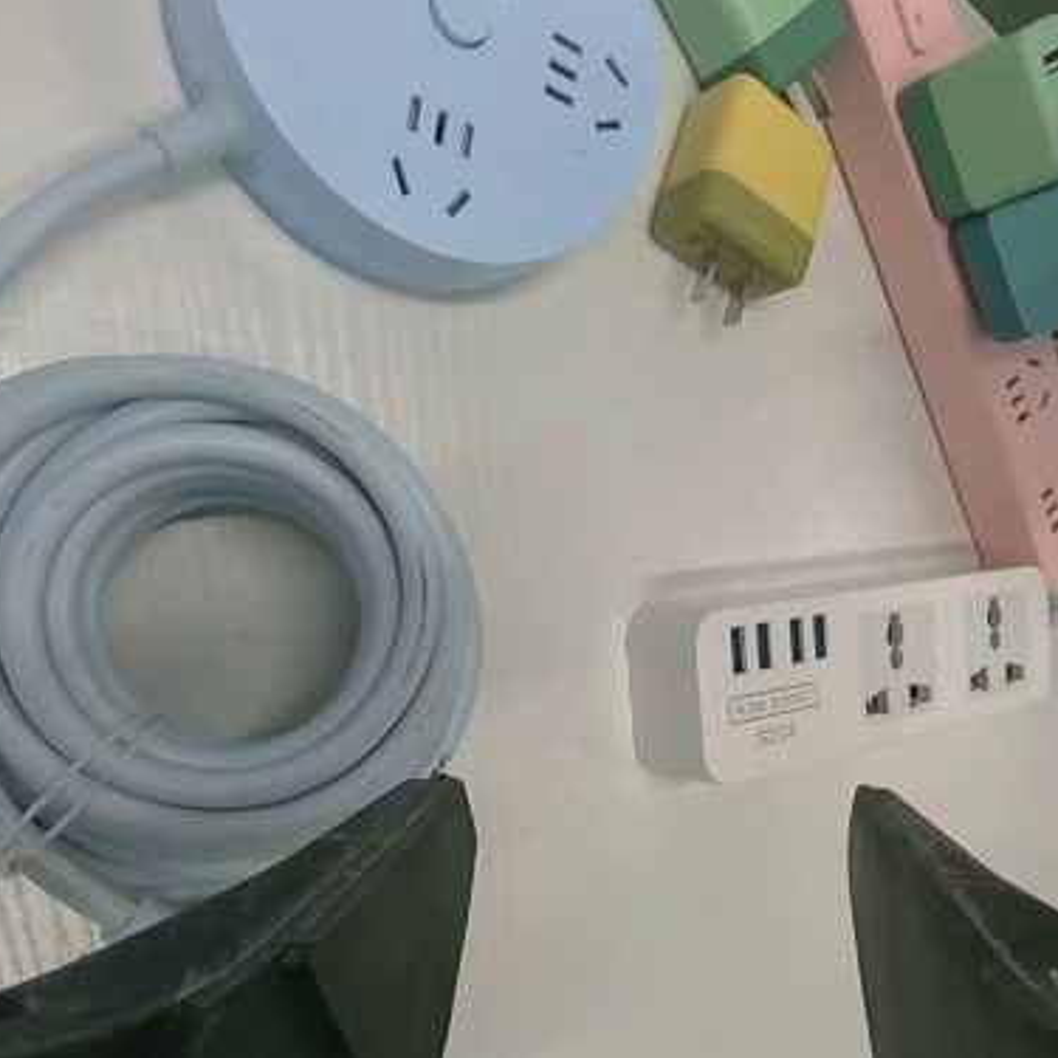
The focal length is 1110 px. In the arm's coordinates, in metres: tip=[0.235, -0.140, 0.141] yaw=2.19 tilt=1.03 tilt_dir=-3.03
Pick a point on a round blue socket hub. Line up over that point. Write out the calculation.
Round blue socket hub: at (447, 139)
Spot straight below the gripper: (397, 744)
Error right in the image ≈ 0.019 m
Error up in the image ≈ 0.129 m
Image right, in the arm's axes = (cos(yaw), sin(yaw)) = (cos(2.19), sin(2.19)) = (-0.580, 0.814)
Image up, in the arm's axes = (-sin(yaw), cos(yaw)) = (-0.814, -0.580)
Move = error right × image right + error up × image up = 0.019 × (-0.580, 0.814) + 0.129 × (-0.814, -0.580) = (-0.116, -0.059) m
Goal = tip + move = (0.235, -0.140) + (-0.116, -0.059) = (0.119, -0.199) m
Length of the move = √((-0.116)² + (-0.059)²) = 0.130 m
Lined up to begin with (within 0.02 m)? 0.130 ≥ 0.02, so no
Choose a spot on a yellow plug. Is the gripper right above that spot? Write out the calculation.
Yellow plug: at (749, 173)
Spot straight below the gripper: (397, 744)
Error right in the image ≈ 0.108 m
Error up in the image ≈ 0.145 m
Image right, in the arm's axes = (cos(yaw), sin(yaw)) = (cos(2.19), sin(2.19)) = (-0.580, 0.814)
Image up, in the arm's axes = (-sin(yaw), cos(yaw)) = (-0.814, -0.580)
Move = error right × image right + error up × image up = 0.108 × (-0.580, 0.814) + 0.145 × (-0.814, -0.580) = (-0.181, 0.004) m
Goal = tip + move = (0.235, -0.140) + (-0.181, 0.004) = (0.054, -0.136) m
Length of the move = √((-0.181)² + 0.004²) = 0.181 m
Lined up (within 0.02 m)? 0.181 ≥ 0.02, so no
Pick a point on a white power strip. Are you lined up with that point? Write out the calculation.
White power strip: at (768, 684)
Spot straight below the gripper: (397, 744)
Error right in the image ≈ 0.116 m
Error up in the image ≈ 0.008 m
Image right, in the arm's axes = (cos(yaw), sin(yaw)) = (cos(2.19), sin(2.19)) = (-0.580, 0.814)
Image up, in the arm's axes = (-sin(yaw), cos(yaw)) = (-0.814, -0.580)
Move = error right × image right + error up × image up = 0.116 × (-0.580, 0.814) + 0.008 × (-0.814, -0.580) = (-0.074, 0.090) m
Goal = tip + move = (0.235, -0.140) + (-0.074, 0.090) = (0.161, -0.050) m
Length of the move = √((-0.074)² + 0.090²) = 0.117 m
Lined up (within 0.02 m)? 0.117 ≥ 0.02, so no
